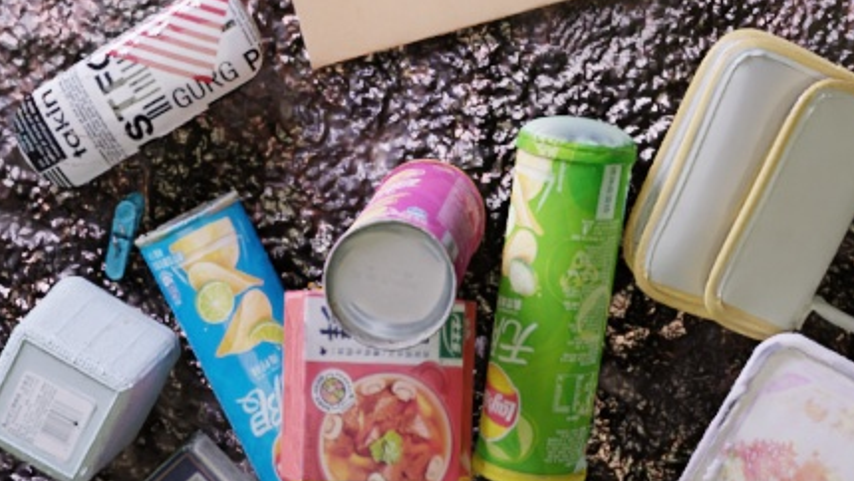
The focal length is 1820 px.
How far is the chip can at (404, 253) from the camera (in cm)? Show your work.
Edges: (443, 162), (364, 341)
Physical span across the view ≈ 11.0 cm
Span in pixels = √((443 − 364)² + (341 − 162)²) = 196 px
Distance from the camera = focal length × physical span / span in pixels = 1820 × 11.0 / 196 = 102.1 cm
